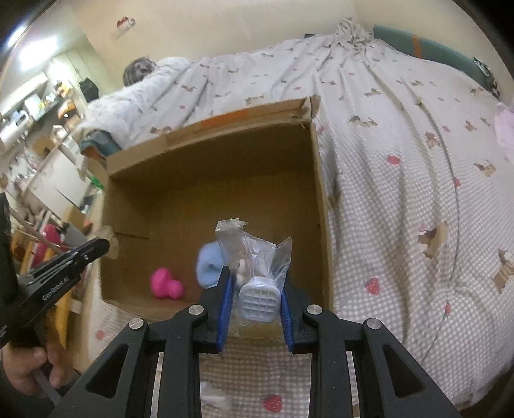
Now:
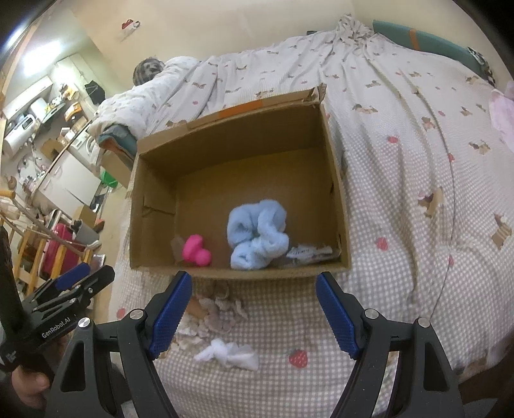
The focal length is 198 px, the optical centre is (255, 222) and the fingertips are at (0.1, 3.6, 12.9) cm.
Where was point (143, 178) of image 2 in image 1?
[113, 200]
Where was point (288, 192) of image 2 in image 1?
[272, 223]
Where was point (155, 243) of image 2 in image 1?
[125, 273]
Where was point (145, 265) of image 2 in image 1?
[114, 298]
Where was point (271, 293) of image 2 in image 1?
[246, 339]
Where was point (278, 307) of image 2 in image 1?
[252, 352]
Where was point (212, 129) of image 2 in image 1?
[191, 146]
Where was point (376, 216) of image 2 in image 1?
[369, 253]
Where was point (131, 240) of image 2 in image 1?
[101, 269]
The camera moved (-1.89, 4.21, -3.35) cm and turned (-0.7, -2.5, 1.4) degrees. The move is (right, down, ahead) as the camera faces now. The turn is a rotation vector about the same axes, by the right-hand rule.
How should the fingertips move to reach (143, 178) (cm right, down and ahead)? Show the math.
Match in image 1: (113, 200)
Lens distortion: too large to triangulate
Depth by eye ~ 27.8 cm
Right of the camera ~ -18.2 cm
Down from the camera ~ -7.2 cm
Offset = (right, down, depth) - fingertips = (-18.2, -7.2, 27.8) - (0.1, 3.6, 12.9) = (-18.3, -10.8, 14.9) cm
Between the fingers? no
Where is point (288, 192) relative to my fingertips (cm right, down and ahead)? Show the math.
Match in image 1: (272, 223)
Lens distortion: small
Corrected for the turn = (272, 223) rotated by (0.7, 2.5, -1.4) degrees = (281, 220)
Parallax in y = 220 - 192 = 28 px
Pixels from centre = 220 - 222 = -2 px
Depth = (focal length * move down - pixels from centre * move ahead) / parallax = (198 * 4.21 - (-2) * (-3.35)) / 28 = (833.58 - 6.7) / 28 = 826.88 / 28 = 29.5 cm
Right of the camera ~ 5.1 cm
Down from the camera ~ -4.7 cm
Offset = (right, down, depth) - fingertips = (5.1, -4.7, 29.5) - (0.1, 3.6, 12.9) = (5.0, -8.3, 16.6) cm
Between the fingers? no
